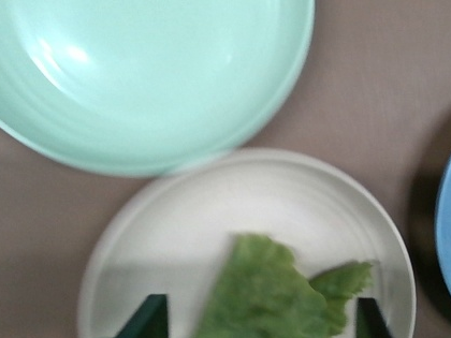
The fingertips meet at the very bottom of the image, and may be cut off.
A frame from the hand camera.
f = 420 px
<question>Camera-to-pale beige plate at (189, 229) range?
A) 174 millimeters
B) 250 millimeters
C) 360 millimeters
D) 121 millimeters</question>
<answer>B) 250 millimeters</answer>
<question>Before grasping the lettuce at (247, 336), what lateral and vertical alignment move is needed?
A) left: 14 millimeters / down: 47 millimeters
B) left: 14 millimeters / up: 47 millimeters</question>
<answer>A) left: 14 millimeters / down: 47 millimeters</answer>
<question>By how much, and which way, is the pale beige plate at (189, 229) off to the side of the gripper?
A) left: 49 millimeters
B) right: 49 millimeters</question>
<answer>A) left: 49 millimeters</answer>
